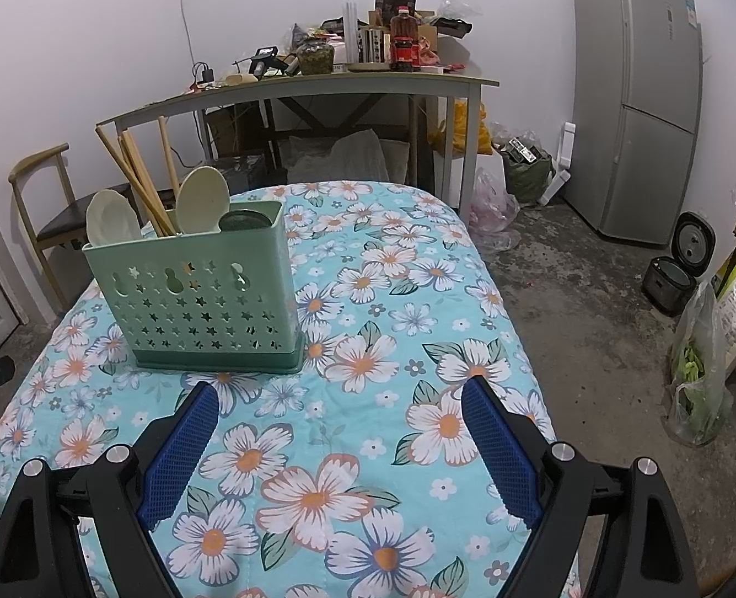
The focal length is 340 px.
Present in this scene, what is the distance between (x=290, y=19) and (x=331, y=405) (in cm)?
219.9

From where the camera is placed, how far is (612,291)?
1.183 m

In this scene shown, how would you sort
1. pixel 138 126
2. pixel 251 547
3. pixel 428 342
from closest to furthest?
pixel 251 547 < pixel 428 342 < pixel 138 126

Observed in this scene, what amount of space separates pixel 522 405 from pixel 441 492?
0.105 metres

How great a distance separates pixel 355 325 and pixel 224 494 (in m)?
0.200

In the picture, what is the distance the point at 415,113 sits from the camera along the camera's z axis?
158.0 cm

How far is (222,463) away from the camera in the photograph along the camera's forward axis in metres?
0.219

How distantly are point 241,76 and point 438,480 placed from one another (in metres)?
0.954

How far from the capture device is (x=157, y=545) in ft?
0.508

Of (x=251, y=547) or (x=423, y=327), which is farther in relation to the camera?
(x=423, y=327)

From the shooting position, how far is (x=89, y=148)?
109.1 centimetres

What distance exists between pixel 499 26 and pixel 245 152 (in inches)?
65.48

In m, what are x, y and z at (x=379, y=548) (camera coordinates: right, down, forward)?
(0.011, 0.160, 0.175)

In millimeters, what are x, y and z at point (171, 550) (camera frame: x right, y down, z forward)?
(-129, 175, 154)

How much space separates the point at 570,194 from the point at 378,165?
1.300 m

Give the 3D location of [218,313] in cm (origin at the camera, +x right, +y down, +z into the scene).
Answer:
(-12.2, 1.2, 25.8)

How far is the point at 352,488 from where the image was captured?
20.9 centimetres

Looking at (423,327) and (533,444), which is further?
(423,327)

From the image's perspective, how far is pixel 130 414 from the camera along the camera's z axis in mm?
241

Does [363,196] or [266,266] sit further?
[363,196]

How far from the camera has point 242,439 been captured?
237mm

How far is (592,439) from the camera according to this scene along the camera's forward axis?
70.6cm

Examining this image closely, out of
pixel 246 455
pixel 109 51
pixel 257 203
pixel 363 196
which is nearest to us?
pixel 246 455
